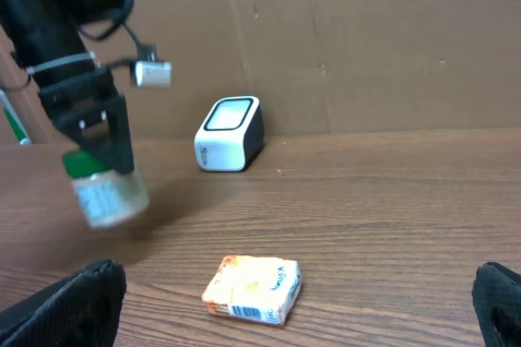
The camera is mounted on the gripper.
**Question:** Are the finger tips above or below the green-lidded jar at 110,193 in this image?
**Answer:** below

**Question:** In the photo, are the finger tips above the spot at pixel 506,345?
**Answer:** yes

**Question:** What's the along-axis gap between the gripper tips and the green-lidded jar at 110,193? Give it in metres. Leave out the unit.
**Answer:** 0.239

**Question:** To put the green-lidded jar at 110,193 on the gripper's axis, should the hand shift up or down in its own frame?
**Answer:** down

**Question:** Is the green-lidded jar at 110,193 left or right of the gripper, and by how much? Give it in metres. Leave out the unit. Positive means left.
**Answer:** +0.203

